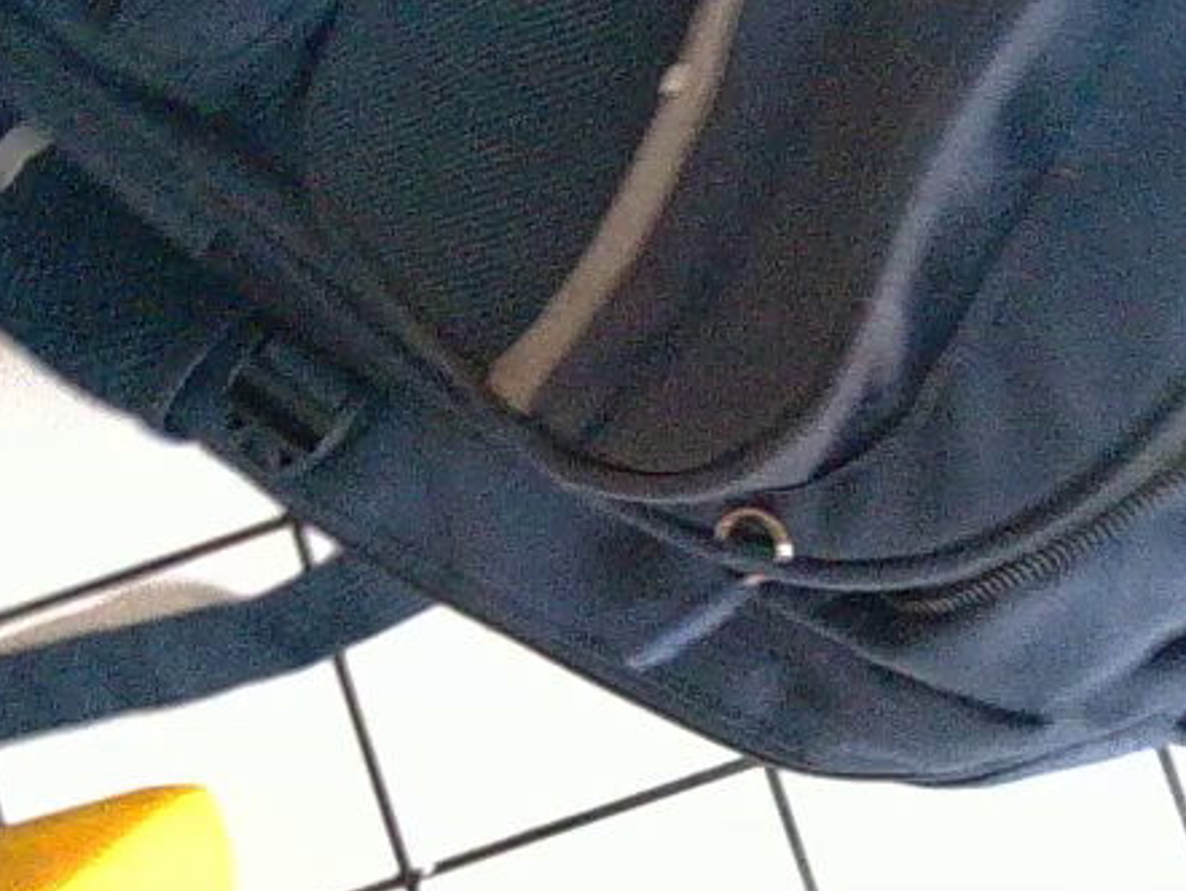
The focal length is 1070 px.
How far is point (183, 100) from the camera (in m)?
0.231
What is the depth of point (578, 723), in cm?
28.0
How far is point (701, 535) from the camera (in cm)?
18.7
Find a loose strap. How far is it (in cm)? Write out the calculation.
Location: (162, 653)
Edges: (164, 618), (186, 701)
Size in pixels = √((186 − 164)² + (701 − 618)²) = 86 px
Real size ≈ 2.3 cm
Distance = focal length × real size / size in pixels = 1070 × 2.3 / 86 = 28.6 cm
